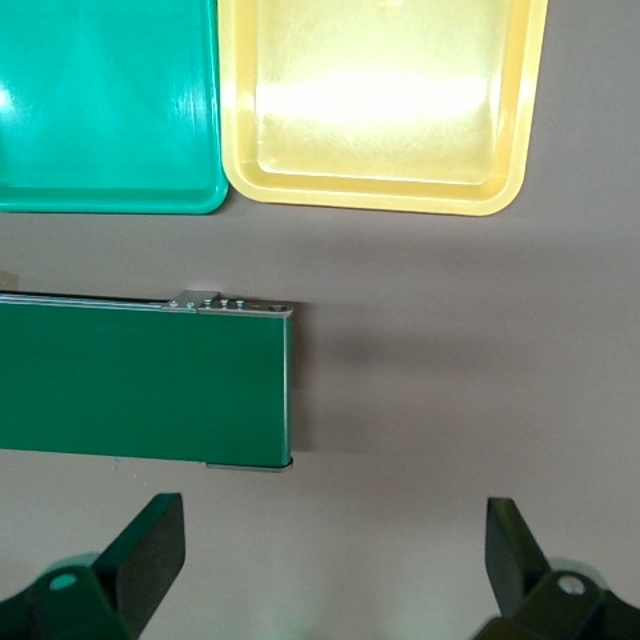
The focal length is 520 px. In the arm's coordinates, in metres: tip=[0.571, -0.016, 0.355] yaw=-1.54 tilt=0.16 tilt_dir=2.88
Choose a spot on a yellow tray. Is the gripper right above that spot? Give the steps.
Yellow tray: pixel (363, 103)
Spot straight below the gripper: (375, 287)
Error right in the picture ≈ -0.009 m
Error up in the picture ≈ 0.168 m
Picture right, in the arm's axes = (cos(yaw), sin(yaw)) = (cos(-1.54), sin(-1.54)) = (0.031, -1.000)
Picture up, in the arm's axes = (-sin(yaw), cos(yaw)) = (1.000, 0.031)
Move = error right × picture right + error up × picture up = -0.009 × (0.031, -1.000) + 0.168 × (1.000, 0.031) = (0.168, 0.014) m
Target = tip + move = (0.571, -0.016) + (0.168, 0.014) = (0.739, -0.002) m
Distance to move = √(0.168² + 0.014²) = 0.169 m
Lined up (within 0.02 m)? 0.169 ≥ 0.02, so no
